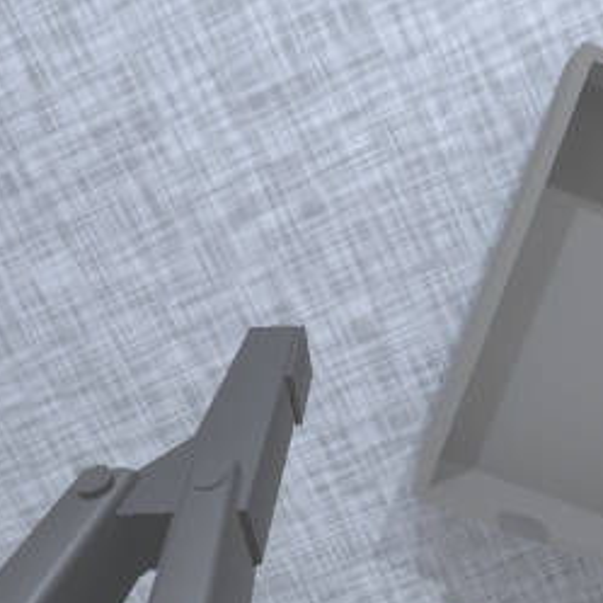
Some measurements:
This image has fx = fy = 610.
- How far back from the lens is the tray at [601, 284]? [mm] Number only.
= 166
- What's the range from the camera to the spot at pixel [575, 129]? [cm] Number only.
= 16.0
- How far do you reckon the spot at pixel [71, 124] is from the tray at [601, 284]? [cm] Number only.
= 16.7
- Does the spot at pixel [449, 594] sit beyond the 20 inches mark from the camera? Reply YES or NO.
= NO
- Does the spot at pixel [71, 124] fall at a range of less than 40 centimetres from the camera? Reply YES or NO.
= YES
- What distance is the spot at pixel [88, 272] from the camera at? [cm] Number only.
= 20.9
